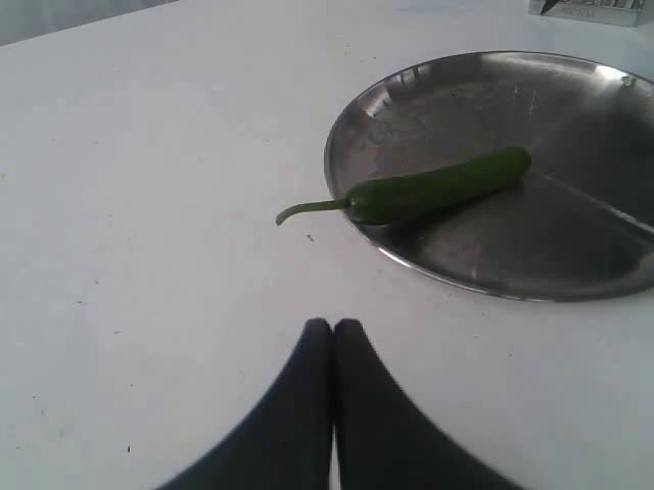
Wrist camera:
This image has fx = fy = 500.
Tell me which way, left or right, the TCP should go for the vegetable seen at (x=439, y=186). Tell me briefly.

Aligning the TCP with the vegetable seen at (x=439, y=186) requires a shift to the right.

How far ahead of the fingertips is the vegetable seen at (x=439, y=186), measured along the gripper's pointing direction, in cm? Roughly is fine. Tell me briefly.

The approach depth from the fingertips to the vegetable seen at (x=439, y=186) is about 19 centimetres.

